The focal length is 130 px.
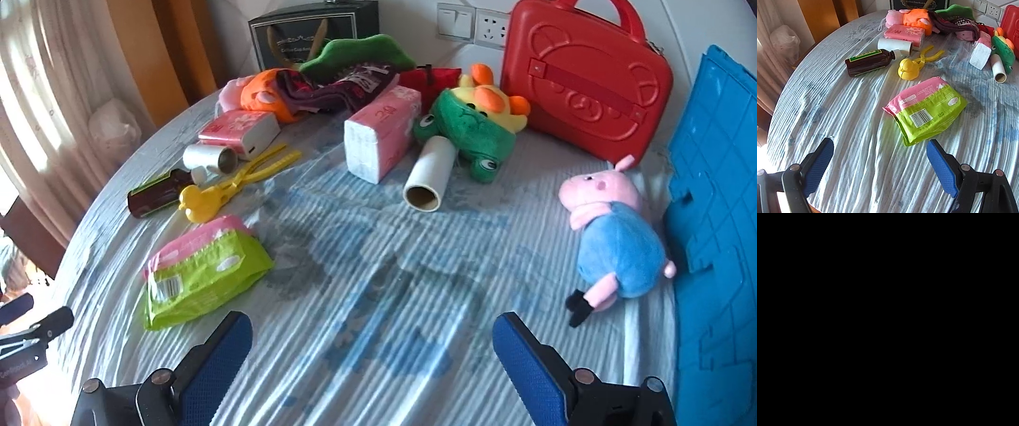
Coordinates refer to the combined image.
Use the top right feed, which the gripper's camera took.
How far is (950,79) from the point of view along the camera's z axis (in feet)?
1.072

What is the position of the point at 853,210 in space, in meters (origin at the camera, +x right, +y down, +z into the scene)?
(-0.058, 0.192, 0.186)

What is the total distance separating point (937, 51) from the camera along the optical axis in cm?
38.7

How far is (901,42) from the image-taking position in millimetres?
351

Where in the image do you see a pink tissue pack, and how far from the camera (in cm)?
[904,34], 36.2 cm

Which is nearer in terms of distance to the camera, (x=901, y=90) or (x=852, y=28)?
(x=901, y=90)

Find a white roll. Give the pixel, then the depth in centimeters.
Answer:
[894,45], 35.5 centimeters

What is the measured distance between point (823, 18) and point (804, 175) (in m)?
0.892

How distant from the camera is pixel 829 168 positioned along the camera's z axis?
22.9 cm

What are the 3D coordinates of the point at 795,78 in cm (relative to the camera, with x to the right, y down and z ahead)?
(-32.0, -9.6, 37.5)

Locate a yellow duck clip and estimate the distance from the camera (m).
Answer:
(910, 67), 0.301 m

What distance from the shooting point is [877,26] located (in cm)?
50.5

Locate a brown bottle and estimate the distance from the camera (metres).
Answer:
(868, 62), 0.321 metres

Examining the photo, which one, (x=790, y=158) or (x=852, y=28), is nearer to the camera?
(x=790, y=158)

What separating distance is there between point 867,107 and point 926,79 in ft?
0.547

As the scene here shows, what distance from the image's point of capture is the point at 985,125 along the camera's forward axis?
252 mm

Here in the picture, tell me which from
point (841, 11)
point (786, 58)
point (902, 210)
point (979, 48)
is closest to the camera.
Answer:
point (902, 210)

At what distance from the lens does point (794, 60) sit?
102.2cm

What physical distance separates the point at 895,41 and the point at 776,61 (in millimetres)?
1224

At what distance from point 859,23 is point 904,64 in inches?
16.73

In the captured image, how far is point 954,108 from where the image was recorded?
9.78 inches
